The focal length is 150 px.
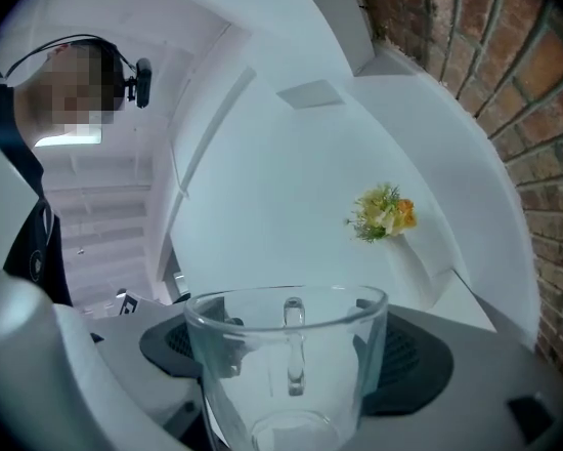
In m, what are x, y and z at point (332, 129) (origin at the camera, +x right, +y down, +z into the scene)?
(0.196, -0.376, 0.528)

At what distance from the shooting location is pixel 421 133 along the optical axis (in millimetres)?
254

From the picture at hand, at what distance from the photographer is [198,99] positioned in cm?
106.9

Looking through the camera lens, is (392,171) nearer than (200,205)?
Yes

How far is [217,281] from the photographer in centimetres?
122.7

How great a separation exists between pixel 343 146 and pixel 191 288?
6.850ft

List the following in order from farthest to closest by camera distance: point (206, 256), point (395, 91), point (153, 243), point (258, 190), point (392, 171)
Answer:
point (153, 243), point (206, 256), point (258, 190), point (392, 171), point (395, 91)

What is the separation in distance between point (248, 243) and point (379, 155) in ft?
2.56

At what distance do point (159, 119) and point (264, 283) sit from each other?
2.33 metres

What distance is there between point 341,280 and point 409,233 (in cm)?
33.5

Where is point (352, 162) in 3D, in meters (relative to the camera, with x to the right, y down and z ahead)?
(0.257, -0.229, 0.504)

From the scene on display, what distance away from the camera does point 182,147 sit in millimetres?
1291

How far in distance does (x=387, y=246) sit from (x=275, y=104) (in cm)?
80.7

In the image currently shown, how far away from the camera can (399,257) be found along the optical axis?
32.9 cm

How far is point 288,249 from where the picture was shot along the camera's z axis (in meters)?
0.73

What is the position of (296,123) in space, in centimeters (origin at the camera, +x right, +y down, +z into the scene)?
(6.3, -45.9, 61.8)

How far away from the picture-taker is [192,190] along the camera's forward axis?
131.3 centimetres

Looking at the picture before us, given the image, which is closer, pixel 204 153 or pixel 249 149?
pixel 249 149

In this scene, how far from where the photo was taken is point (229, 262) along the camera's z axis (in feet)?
3.48

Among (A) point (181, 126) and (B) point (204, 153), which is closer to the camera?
(B) point (204, 153)

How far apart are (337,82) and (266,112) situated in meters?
0.47

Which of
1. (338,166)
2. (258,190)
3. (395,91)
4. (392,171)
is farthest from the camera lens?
(258,190)

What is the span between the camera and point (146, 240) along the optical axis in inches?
131.26
